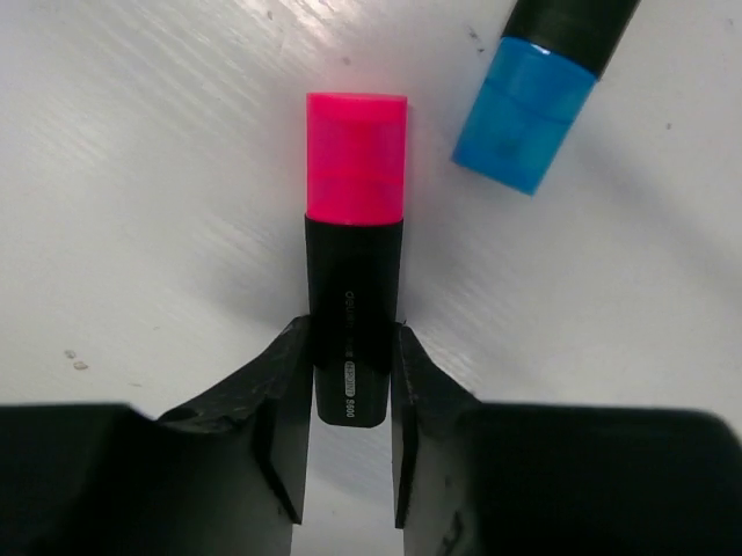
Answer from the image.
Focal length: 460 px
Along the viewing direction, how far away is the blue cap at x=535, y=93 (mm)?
Approximately 110 mm
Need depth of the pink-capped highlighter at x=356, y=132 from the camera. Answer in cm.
Approximately 11 cm
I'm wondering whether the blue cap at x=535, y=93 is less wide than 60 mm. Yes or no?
Yes
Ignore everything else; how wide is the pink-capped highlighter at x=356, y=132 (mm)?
Approximately 26 mm
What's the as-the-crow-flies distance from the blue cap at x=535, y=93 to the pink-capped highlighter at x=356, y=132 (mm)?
Approximately 44 mm
